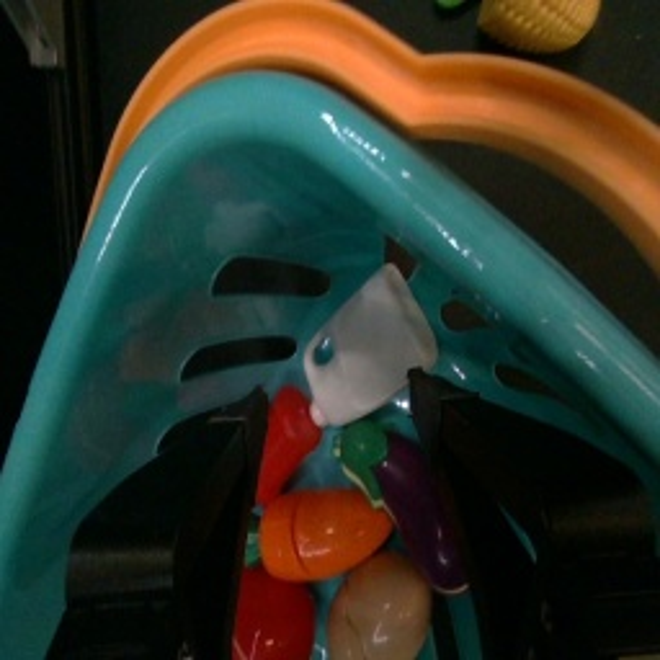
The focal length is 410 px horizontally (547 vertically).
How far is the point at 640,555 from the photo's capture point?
2.82 inches

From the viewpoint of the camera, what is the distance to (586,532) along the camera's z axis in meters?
0.071

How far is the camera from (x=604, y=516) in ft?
0.235

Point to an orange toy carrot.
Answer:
[323, 534]

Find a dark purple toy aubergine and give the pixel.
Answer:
[429, 506]

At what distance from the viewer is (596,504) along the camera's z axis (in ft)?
0.237

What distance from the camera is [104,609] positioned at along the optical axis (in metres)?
0.069
